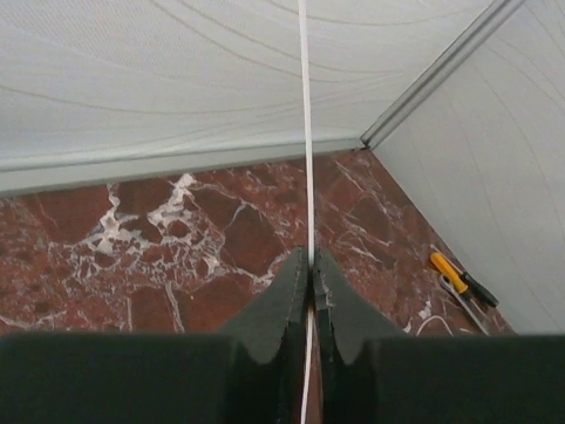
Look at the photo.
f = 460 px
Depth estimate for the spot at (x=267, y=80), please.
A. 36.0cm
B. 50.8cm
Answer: B. 50.8cm
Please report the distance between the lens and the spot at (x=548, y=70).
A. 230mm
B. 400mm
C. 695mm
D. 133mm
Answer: C. 695mm
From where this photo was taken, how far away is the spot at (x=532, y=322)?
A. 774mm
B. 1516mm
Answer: A. 774mm
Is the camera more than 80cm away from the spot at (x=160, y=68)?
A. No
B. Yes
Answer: A. No
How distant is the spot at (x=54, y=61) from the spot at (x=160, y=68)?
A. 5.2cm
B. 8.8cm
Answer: B. 8.8cm
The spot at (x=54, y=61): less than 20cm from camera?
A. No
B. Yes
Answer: A. No
